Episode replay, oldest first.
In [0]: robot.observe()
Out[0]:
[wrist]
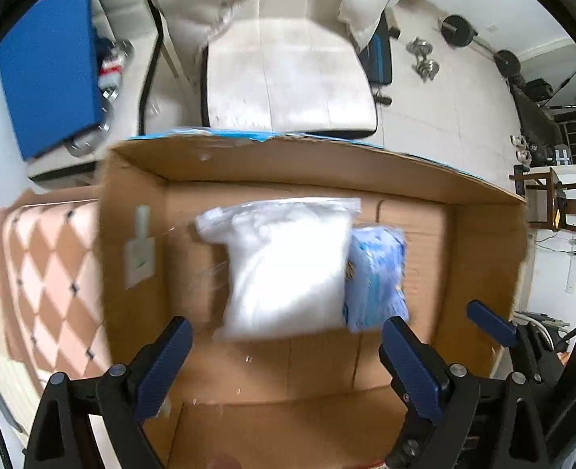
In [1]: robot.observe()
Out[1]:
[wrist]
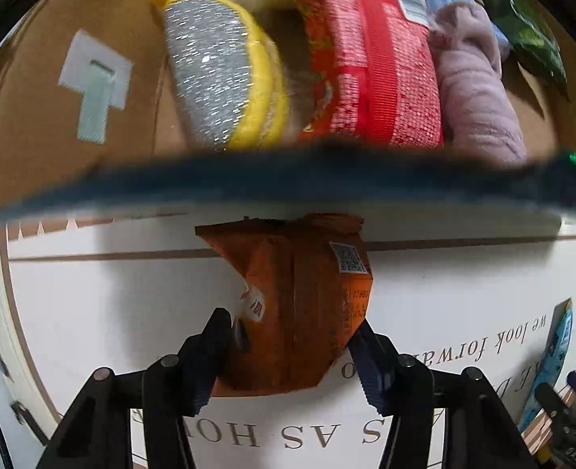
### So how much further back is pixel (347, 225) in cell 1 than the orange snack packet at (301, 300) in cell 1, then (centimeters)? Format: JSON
{"answer_cm": 2.4}

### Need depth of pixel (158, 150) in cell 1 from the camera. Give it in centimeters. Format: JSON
{"answer_cm": 10.9}

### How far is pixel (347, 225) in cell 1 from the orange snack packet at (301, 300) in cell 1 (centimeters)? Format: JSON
{"answer_cm": 4.3}

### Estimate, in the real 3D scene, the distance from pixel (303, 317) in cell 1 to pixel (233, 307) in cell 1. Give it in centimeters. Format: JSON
{"answer_cm": 6.0}

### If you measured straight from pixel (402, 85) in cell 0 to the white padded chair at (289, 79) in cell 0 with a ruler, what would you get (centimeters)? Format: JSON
{"answer_cm": 89.7}

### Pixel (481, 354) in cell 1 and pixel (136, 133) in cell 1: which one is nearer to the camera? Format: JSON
{"answer": "pixel (136, 133) in cell 1"}

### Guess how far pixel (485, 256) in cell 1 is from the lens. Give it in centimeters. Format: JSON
{"answer_cm": 12.2}

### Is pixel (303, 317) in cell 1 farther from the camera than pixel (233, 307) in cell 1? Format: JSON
{"answer": false}

